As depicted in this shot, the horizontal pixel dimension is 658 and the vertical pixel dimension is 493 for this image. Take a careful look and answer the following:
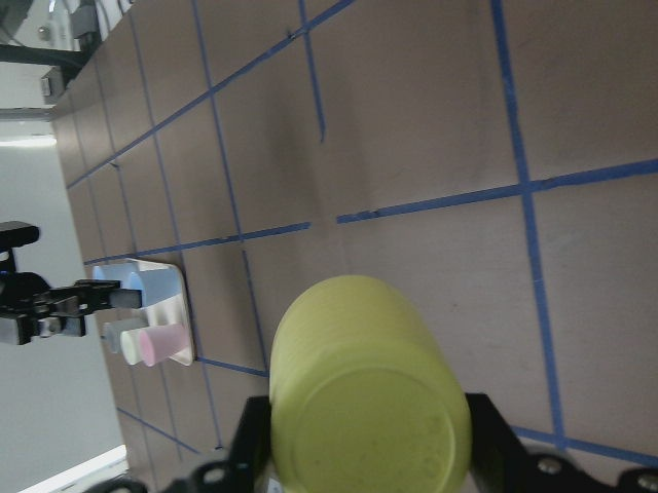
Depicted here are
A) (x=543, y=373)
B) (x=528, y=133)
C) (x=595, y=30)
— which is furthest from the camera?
(x=543, y=373)

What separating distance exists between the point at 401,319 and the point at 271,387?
48 millimetres

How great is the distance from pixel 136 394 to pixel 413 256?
1152mm

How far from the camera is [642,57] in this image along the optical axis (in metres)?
0.344

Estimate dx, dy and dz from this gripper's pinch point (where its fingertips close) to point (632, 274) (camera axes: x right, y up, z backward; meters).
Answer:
(0.227, 0.035, -0.217)

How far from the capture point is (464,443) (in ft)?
0.443

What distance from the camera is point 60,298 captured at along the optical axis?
509 millimetres

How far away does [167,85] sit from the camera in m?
0.878

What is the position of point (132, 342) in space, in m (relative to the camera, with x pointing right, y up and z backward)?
(-0.434, -0.209, -1.042)

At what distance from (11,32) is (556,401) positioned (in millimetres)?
1446

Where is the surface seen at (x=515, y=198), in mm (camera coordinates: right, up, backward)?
(168, 44, -436)

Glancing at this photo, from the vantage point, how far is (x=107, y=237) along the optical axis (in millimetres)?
1285

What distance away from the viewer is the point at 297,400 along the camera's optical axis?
0.447ft

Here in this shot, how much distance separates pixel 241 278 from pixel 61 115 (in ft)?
3.133

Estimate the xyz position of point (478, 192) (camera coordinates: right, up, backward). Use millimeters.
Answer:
(142, 52, -461)

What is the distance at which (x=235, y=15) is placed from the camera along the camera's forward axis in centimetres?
68.5

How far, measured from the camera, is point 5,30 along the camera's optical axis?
3.887ft

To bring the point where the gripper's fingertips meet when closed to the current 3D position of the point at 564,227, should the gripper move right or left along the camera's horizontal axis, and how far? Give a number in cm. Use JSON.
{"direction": "right", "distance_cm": 18.8}

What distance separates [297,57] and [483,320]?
15.50 inches

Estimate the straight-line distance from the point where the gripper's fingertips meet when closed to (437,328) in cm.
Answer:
38.6

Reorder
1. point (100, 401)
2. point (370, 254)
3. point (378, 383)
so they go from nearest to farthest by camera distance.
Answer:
point (378, 383)
point (370, 254)
point (100, 401)

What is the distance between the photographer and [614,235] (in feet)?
1.252

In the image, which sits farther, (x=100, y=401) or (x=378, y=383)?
(x=100, y=401)

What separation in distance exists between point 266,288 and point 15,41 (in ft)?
3.442

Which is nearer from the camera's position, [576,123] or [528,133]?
[576,123]

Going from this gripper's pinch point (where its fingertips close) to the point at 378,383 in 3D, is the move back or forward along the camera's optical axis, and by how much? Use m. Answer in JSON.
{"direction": "back", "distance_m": 0.026}
